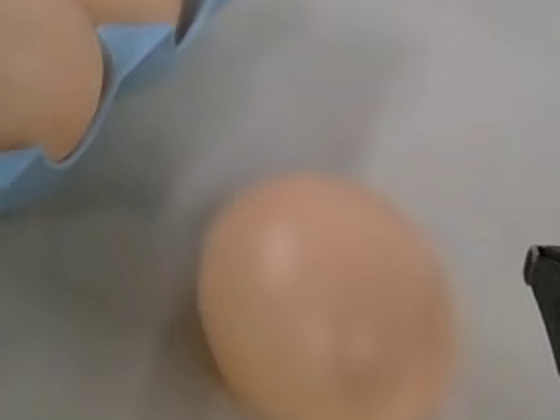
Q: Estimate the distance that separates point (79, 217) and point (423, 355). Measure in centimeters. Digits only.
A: 7.7
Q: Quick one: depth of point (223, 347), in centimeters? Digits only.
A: 14.4
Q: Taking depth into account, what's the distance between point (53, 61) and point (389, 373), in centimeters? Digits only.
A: 8.1
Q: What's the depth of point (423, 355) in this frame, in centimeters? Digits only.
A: 14.1
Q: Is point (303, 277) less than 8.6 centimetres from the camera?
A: Nope
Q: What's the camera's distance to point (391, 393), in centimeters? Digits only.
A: 13.9
